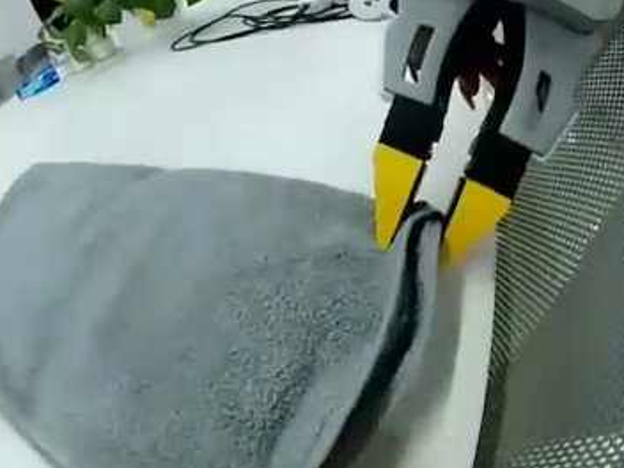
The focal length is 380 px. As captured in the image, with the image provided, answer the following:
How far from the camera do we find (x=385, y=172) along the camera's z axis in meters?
0.157

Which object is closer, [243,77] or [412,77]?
[412,77]

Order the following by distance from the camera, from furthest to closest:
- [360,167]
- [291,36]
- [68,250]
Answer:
[291,36] > [360,167] > [68,250]

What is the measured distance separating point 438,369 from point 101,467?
0.139 metres

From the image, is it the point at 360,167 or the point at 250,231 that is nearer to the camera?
the point at 250,231

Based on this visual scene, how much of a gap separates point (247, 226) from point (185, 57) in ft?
1.418

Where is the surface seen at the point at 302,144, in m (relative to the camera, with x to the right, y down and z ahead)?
(-0.007, -0.063, 0.259)

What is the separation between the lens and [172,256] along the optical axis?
0.578 ft

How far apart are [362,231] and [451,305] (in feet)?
0.176

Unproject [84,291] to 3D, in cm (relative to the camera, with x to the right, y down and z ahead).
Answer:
(-11.6, 2.4, 16.5)

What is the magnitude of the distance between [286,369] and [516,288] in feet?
0.366

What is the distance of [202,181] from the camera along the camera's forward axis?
21.5cm

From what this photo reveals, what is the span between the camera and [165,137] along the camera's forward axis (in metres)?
0.307

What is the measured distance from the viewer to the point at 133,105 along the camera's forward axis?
0.390 m

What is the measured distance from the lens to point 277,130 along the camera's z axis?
279mm

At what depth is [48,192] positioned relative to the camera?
0.228 m

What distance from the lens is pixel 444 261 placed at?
161mm

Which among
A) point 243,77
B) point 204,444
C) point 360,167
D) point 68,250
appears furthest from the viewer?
point 243,77

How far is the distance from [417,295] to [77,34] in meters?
0.716

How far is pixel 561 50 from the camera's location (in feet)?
0.366

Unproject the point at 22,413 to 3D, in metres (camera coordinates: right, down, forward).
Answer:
(-0.137, 0.074, 0.121)

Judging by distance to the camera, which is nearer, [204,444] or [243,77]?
[204,444]

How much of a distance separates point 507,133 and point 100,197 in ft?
0.730
